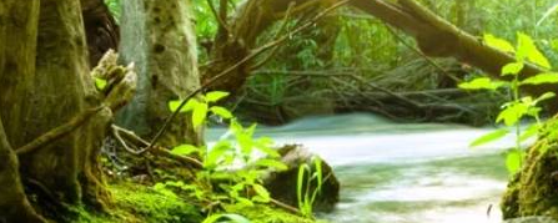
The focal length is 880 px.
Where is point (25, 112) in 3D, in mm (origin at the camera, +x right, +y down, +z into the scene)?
(-866, 4, 2935)

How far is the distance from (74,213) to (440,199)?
4.32 metres

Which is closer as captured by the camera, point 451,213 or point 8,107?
point 8,107

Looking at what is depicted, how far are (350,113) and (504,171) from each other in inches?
292

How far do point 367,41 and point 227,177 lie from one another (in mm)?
11880

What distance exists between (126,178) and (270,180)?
77.7 inches

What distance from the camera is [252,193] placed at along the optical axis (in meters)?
4.59

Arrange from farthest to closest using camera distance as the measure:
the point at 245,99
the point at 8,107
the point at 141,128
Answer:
1. the point at 245,99
2. the point at 141,128
3. the point at 8,107

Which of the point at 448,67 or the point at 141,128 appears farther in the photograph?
the point at 448,67

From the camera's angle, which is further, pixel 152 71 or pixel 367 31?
pixel 367 31

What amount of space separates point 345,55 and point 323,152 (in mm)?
5381

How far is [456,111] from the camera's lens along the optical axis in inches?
565

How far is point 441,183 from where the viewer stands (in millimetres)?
7696

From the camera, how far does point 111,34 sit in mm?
5889

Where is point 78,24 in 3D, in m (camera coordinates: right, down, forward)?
(-0.75, -0.33, 3.22)

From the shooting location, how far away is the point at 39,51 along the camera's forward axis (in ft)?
10.0

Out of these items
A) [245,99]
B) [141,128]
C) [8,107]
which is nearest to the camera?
[8,107]

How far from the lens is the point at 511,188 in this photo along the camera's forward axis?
438cm

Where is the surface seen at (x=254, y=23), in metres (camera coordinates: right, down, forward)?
(-0.20, -0.69, 6.89)

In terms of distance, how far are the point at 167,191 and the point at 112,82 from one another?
535mm

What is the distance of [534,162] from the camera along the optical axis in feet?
13.1

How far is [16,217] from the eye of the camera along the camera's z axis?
2685 mm

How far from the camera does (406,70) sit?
49.3ft
